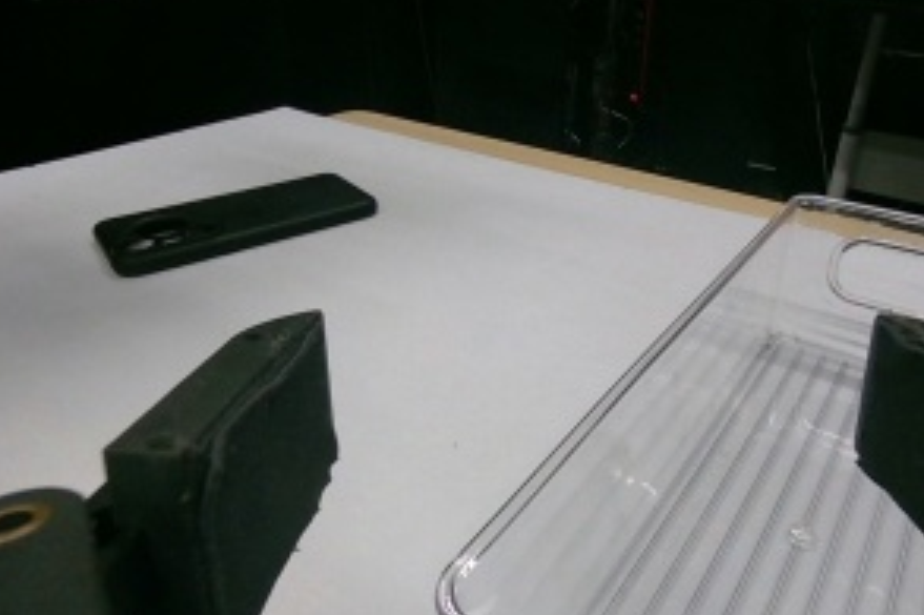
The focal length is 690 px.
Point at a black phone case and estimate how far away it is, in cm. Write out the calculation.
Pixel: (162, 238)
Opposite edges: (105, 251), (367, 193)
Size in the image = sqrt((367 - 105)^2 + (251 - 193)^2) = 268 px
True size: about 16.0 cm
Distance from the camera = focal length * true size / size in the image = 690 * 16.0 / 268 = 41.2 cm
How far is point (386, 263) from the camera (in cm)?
40.5
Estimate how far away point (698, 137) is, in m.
2.026
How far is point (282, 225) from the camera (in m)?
0.428
